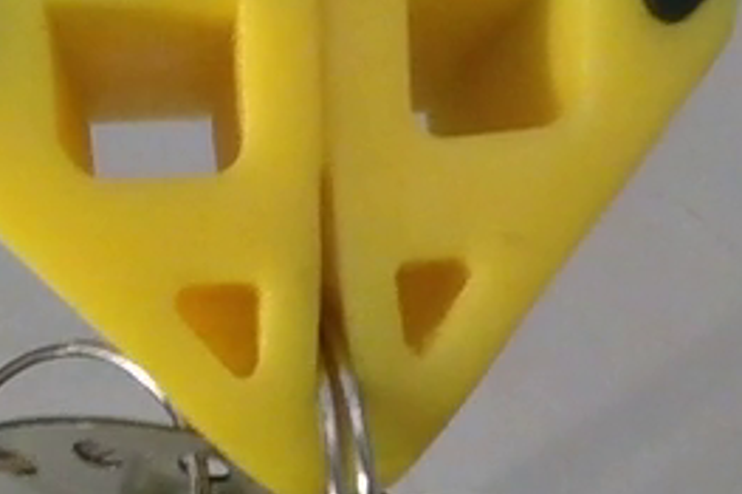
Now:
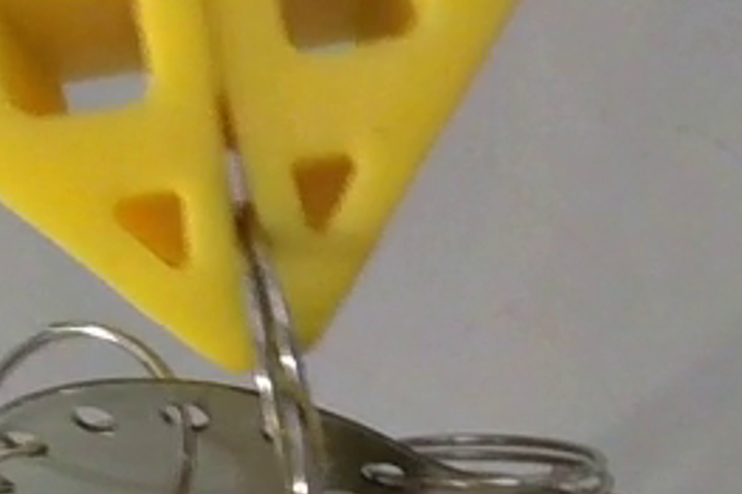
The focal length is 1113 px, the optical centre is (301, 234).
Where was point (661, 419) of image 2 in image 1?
[607, 482]
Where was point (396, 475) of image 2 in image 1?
moved
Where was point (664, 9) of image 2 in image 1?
hidden
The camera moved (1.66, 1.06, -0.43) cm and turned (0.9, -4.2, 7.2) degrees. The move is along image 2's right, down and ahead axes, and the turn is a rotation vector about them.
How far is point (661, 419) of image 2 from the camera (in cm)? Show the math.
In image 1: (607, 482)
Lens distortion: small
With the camera's turn undone = (607, 482) rotated by (-0.9, 4.2, -7.2) degrees = (729, 460)
Disparity in x = 729 − 661 = 68 px
Pixels from centre = 729 − 301 = 428 px
Depth = (focal length × move right − pixels from centre × move ahead) ÷ disparity = (1113 × 1.66 − 428 × (-0.43)) ÷ 68 = (1847.58 − (-184.04)) ÷ 68 = 2031.62 ÷ 68 = 29.9 cm
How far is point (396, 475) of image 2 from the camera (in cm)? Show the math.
In image 1: it moved, so can't triangulate
Depth ≈ 11.2 cm
